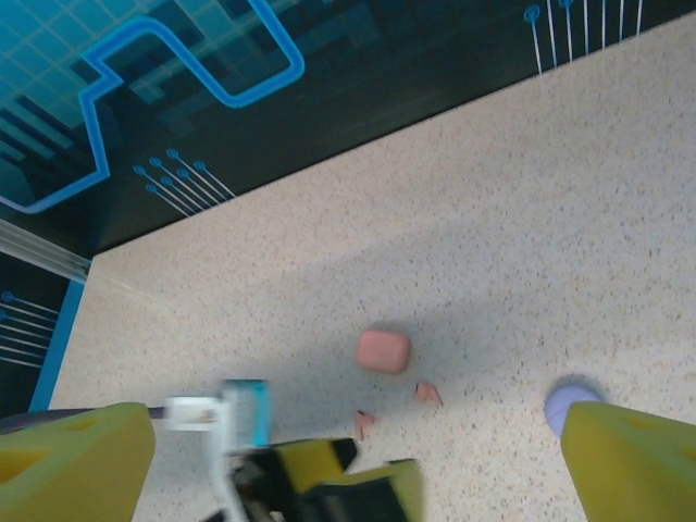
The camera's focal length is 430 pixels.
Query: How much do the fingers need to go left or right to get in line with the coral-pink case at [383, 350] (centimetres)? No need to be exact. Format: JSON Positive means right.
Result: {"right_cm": 3}
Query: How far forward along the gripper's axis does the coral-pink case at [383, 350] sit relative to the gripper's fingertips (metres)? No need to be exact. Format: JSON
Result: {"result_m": 0.30}
